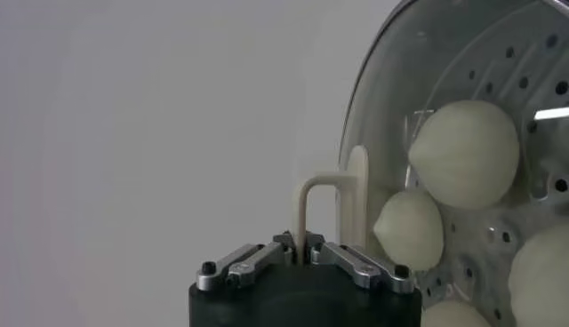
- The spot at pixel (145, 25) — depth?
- In this image, the depth of the spot at pixel (145, 25) is roughly 44 cm.
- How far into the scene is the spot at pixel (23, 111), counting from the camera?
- The estimated depth of the spot at pixel (23, 111) from the camera is 45 cm.
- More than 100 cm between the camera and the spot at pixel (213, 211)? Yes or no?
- no
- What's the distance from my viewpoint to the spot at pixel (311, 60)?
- Relative to the camera, the spot at pixel (311, 60) sits at a depth of 46 cm.
